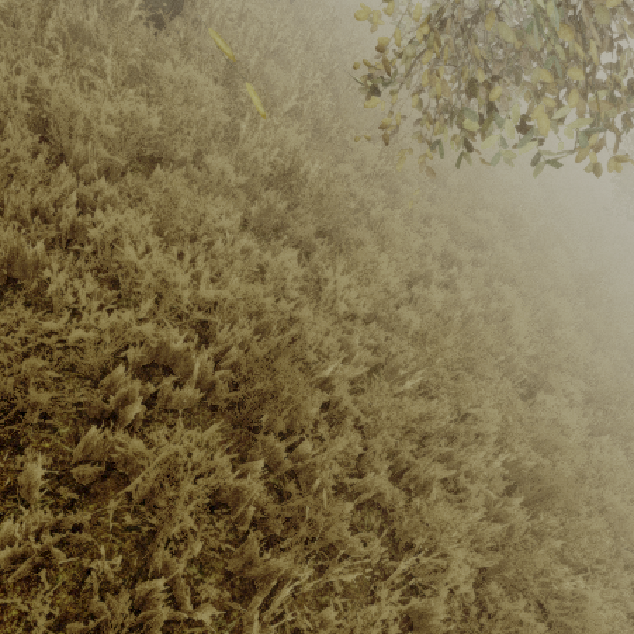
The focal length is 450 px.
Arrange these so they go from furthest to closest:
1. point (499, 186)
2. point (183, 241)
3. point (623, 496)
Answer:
point (499, 186) > point (623, 496) > point (183, 241)

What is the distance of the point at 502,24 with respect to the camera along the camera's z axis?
3.47m

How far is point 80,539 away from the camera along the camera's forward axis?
2.31 m

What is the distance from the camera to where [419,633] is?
2.93m

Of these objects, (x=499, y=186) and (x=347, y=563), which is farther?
(x=499, y=186)

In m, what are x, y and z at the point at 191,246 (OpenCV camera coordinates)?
(-1.03, -0.56, 3.92)

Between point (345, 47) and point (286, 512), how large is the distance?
10.7m

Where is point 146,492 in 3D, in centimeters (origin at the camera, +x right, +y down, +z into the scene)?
(-99, 104, 261)

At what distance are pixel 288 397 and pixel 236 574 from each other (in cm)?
118

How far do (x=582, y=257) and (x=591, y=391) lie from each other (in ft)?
19.5

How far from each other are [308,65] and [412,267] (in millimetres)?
4869

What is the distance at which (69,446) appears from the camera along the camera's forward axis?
8.88 ft

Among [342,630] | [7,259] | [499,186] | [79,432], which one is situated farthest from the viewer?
[499,186]

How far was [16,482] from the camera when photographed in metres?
2.45

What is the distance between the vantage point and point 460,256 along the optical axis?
282 inches

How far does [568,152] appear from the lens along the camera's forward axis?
4492 millimetres

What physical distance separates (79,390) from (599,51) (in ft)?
16.8

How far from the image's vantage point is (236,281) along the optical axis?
3.48m

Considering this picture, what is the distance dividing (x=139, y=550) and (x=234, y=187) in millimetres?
3765

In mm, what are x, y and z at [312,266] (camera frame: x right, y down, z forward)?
(-30, -525, 4983)

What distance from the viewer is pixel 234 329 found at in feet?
11.5

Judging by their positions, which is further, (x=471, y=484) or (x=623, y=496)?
(x=623, y=496)
